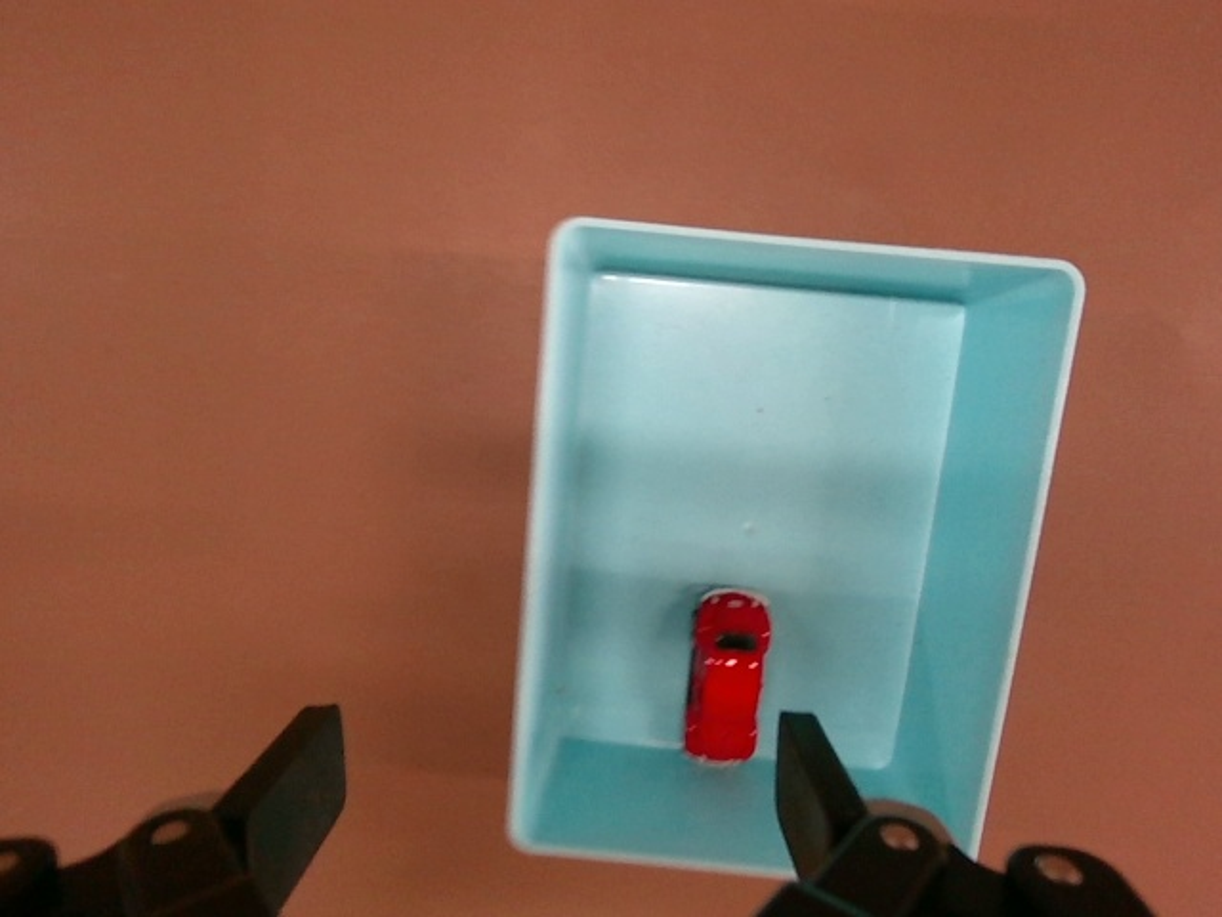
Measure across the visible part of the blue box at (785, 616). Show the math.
Physical span ≈ 31.8 cm
Edges: (763, 872), (819, 242)
Apparent span = √((819 − 763)² + (872 − 242)²) = 632 px
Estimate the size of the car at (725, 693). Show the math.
Physical span ≈ 10.3 cm
Edges: (720, 760), (735, 589)
Apparent span = √((735 − 720)² + (760 − 589)²) = 172 px
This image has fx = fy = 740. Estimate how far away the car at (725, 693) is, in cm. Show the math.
Distance from the camera = focal length × physical span / apparent span = 740 × 10.3 / 172 = 44.3 cm
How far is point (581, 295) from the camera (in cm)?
41.1
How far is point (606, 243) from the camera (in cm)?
37.4
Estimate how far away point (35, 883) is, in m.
0.097
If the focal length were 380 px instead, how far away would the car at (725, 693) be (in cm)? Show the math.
Distance from the camera = focal length × physical span / apparent span = 380 × 10.3 / 172 = 22.8 cm
